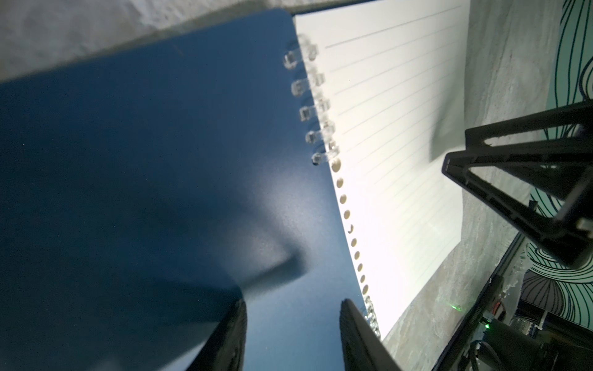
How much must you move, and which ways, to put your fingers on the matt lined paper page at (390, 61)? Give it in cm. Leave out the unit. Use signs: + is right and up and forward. (+5.4, +9.5, +7.0)
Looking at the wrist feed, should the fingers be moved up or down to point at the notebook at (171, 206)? up
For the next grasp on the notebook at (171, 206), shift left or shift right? left
